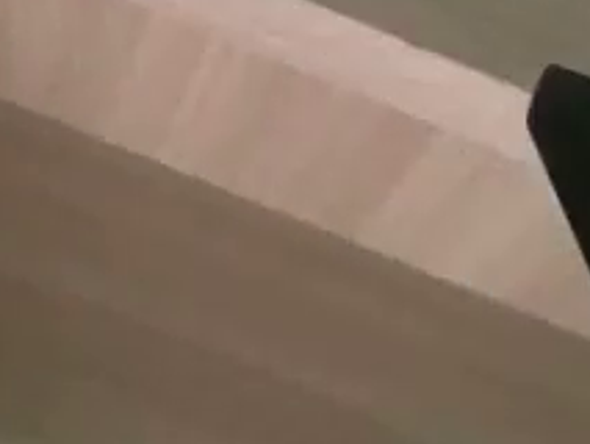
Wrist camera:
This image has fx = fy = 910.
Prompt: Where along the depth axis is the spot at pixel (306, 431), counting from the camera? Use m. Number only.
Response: 0.488

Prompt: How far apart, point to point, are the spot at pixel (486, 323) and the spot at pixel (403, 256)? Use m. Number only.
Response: 0.060

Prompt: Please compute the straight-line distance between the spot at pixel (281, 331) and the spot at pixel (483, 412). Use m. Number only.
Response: 0.120

